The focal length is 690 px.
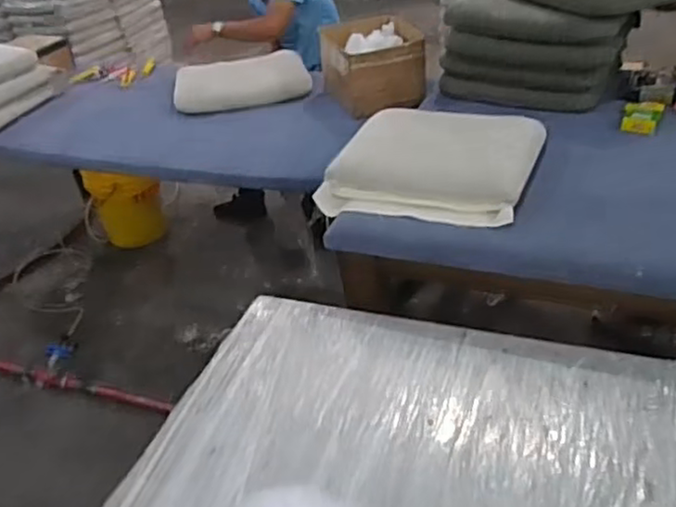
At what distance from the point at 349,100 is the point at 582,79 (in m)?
0.66

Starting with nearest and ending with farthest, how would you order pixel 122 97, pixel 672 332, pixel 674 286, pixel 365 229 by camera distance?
pixel 674 286, pixel 365 229, pixel 672 332, pixel 122 97

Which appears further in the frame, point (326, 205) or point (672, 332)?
point (672, 332)

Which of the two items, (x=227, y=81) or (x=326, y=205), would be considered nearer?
(x=326, y=205)

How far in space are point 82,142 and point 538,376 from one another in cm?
151.5

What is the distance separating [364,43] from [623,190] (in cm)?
89.6

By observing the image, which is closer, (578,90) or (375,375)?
(375,375)

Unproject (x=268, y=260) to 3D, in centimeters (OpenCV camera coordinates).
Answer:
(-29.2, 3.1, 286.8)

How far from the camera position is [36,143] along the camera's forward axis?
82.57 inches

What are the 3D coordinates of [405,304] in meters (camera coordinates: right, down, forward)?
(0.231, 0.175, 2.349)

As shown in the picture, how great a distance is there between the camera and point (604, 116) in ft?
5.87

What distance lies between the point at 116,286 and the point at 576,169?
183.6 cm

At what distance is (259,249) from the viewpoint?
9.612 ft

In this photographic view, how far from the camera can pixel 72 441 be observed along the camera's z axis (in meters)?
2.07

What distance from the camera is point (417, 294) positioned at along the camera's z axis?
7.627ft

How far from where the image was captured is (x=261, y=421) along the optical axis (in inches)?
47.99

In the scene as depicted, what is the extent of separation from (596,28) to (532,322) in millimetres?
940

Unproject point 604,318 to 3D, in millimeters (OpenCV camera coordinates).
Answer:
(840, 205, 2177)

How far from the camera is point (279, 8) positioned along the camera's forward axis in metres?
2.58

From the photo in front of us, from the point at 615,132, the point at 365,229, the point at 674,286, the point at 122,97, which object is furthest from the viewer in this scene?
the point at 122,97

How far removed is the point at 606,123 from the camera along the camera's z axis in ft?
5.77

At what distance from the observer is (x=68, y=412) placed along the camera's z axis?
2.16 metres

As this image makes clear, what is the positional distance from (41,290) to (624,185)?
7.163ft
